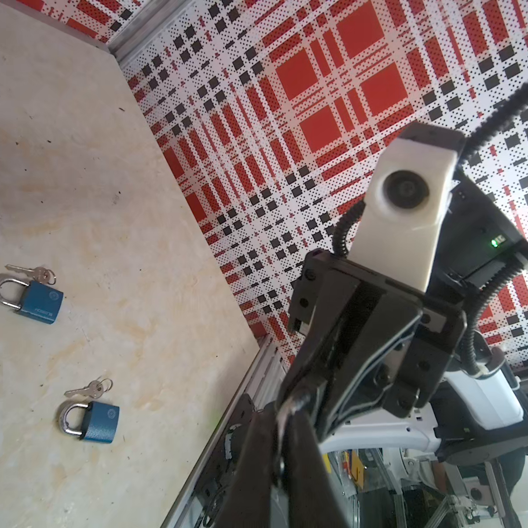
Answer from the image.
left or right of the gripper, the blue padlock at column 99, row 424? Pretty sure it's left.
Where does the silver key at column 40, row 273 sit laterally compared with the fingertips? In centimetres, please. 27.9 centimetres to the left, more or less.
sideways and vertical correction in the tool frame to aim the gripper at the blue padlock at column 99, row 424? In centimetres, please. Shift 20.1 centimetres to the left and 21.5 centimetres down.
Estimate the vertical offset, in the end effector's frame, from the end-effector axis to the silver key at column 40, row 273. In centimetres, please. For the arm to point straight at the silver key at column 40, row 273, its up/down shift in the gripper's frame is 8.2 centimetres down.
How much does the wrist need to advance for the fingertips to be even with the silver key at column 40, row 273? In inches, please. About 9.8 inches along the axis.
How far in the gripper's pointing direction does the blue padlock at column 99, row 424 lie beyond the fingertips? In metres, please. About 0.163 metres along the axis.
